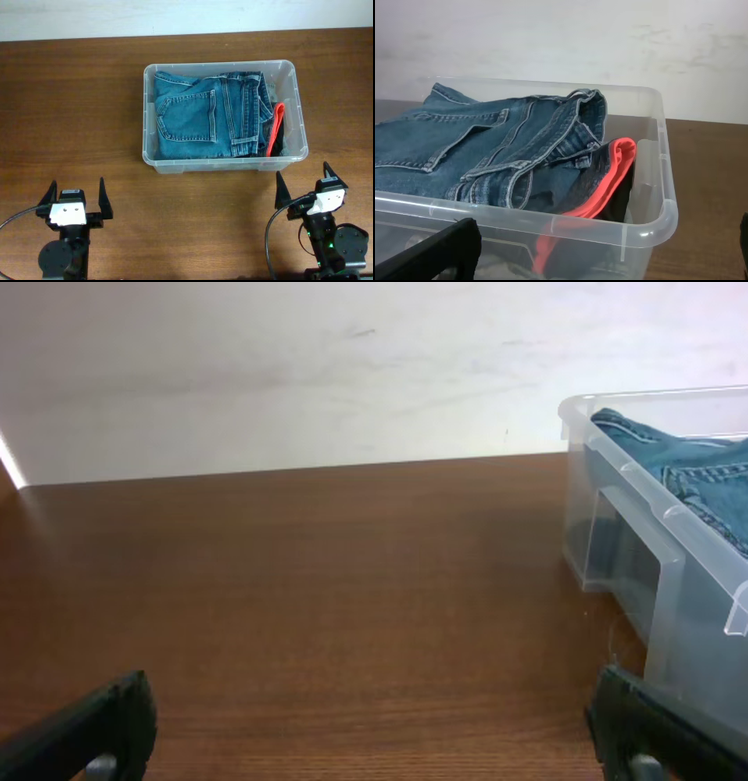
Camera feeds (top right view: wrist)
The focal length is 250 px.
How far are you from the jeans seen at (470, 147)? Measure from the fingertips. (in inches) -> 8.5 inches from the fingertips.
